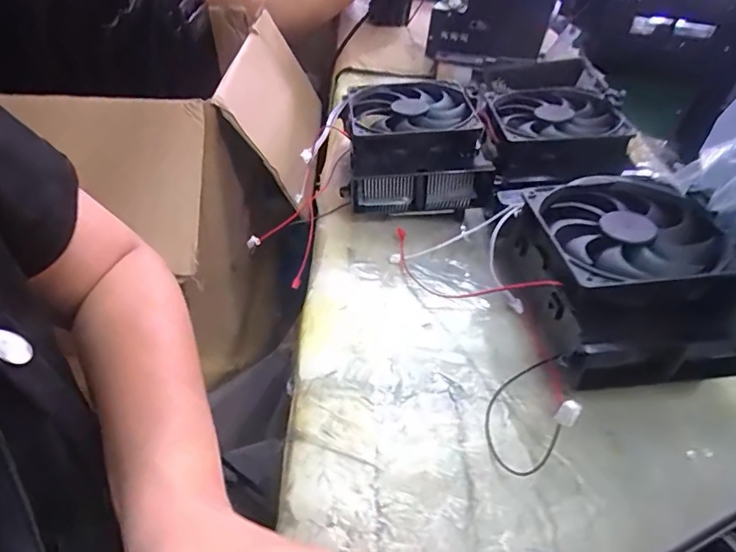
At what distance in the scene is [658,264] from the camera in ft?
1.15

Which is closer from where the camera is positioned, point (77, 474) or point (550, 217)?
point (77, 474)

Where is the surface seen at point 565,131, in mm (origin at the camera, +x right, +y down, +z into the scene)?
(197, -145, 523)

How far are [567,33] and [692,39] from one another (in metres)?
0.27

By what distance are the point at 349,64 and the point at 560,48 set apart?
315mm

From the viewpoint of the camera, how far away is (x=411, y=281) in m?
0.45

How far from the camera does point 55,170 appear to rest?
0.28 metres

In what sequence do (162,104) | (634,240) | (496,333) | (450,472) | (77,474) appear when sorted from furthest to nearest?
(162,104) → (496,333) → (634,240) → (450,472) → (77,474)

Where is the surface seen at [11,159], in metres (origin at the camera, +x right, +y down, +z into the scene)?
(-0.180, -0.059, 0.247)

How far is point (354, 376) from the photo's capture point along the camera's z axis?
36.4 centimetres

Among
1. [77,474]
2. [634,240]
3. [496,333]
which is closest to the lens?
[77,474]

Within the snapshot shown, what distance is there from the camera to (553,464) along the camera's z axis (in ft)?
1.05

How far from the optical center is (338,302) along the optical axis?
1.383 feet

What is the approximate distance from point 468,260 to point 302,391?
0.21 metres

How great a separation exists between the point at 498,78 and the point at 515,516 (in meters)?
0.62

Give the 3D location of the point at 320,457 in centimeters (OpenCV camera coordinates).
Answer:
(-3.0, 11.2, 31.4)

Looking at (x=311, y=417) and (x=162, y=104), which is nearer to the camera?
(x=311, y=417)

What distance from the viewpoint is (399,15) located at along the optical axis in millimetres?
1086

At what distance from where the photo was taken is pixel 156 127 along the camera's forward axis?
56.3 cm

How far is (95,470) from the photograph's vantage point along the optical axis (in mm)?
227

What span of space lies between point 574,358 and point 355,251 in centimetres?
20.8

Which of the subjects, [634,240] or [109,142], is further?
[109,142]

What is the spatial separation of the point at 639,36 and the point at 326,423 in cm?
90.3
